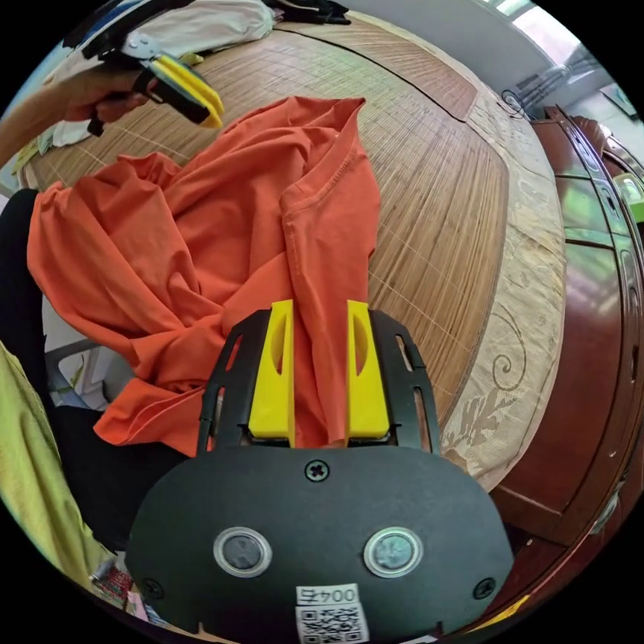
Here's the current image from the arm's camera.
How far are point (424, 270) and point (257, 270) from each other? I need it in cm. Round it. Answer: 22 cm
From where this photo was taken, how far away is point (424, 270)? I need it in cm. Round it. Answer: 27 cm
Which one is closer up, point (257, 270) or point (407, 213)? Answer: point (257, 270)
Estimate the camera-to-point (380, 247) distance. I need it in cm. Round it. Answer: 25 cm
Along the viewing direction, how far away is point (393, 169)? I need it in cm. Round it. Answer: 26 cm
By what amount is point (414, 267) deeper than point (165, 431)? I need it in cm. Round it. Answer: 9 cm
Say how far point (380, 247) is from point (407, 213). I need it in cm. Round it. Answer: 8 cm
